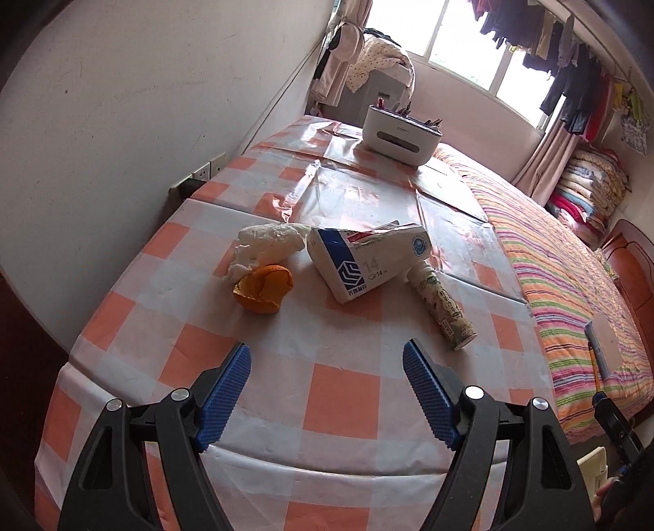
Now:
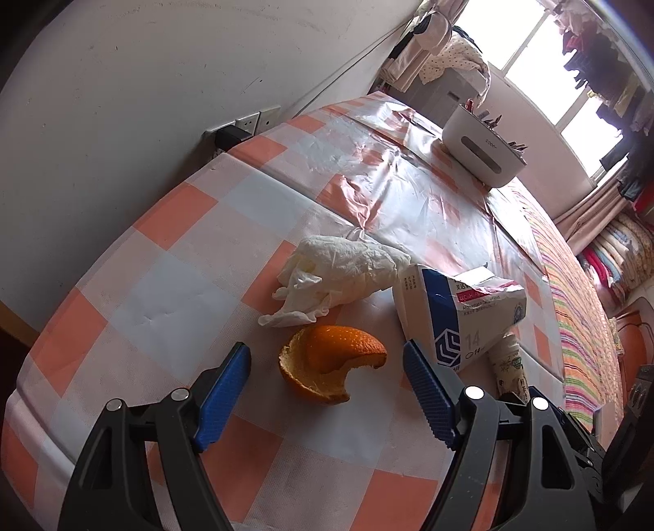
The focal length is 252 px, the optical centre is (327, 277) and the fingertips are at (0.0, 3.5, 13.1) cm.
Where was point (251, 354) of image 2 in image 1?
[222, 299]
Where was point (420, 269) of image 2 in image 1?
[317, 230]
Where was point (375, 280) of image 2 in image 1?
[285, 242]
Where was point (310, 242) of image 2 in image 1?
[241, 230]
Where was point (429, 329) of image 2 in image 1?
[331, 265]
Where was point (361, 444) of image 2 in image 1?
[300, 344]
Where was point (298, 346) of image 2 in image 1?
[244, 284]
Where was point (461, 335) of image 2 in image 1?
[358, 263]
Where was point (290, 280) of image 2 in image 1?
[235, 253]
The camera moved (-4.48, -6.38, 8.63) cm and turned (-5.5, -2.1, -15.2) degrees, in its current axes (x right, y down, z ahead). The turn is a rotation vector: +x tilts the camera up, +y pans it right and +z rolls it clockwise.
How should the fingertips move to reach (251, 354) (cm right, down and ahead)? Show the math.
Match in image 1: (222, 299)
Lens distortion: small
Corrected for the turn = (222, 299) rotated by (5.5, 2.1, 15.2) degrees = (234, 248)
Parallax in y = 248 - 354 = -106 px
Pixels from centre = 248 - 277 = -29 px
Depth = (focal length · move down - pixels from centre · move ahead) / parallax = (252 · (-6.38) - (-29) · 8.63) / (-106) = (-1607.76 - (-250.27)) / (-106) = -1357.49 / (-106) = 12.8 cm
Right of the camera ≈ -4.1 cm
Down from the camera ≈ 4.2 cm
Offset = (right, down, depth) - fingertips = (-4.1, 4.2, 12.8) - (0.0, 3.5, 13.1) = (-4.1, 0.7, -0.3) cm
Between the fingers? maybe
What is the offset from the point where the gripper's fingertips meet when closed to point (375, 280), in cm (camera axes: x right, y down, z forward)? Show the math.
Match in image 1: (285, 242)
Lens distortion: small
Corrected for the turn = (285, 242) rotated by (5.5, 2.1, 15.2) degrees = (308, 209)
Parallax in y = 209 - 280 = -71 px
Pixels from centre = 209 - 277 = -68 px
Depth = (focal length · move down - pixels from centre · move ahead) / parallax = (252 · (-6.38) - (-68) · 8.63) / (-71) = (-1607.76 - (-586.84)) / (-71) = -1020.92 / (-71) = 14.4 cm
Right of the camera = (x - centre x) · depth / focal length = (375 - 327) · 14.4 / 252 = 2.7 cm
Down from the camera = (y - centre y) · depth / focal length = (280 - 277) · 14.4 / 252 = 0.2 cm
Offset = (right, down, depth) - fingertips = (2.7, 0.2, 14.4) - (0.0, 3.5, 13.1) = (2.7, -3.3, 1.3) cm
Between the fingers? no
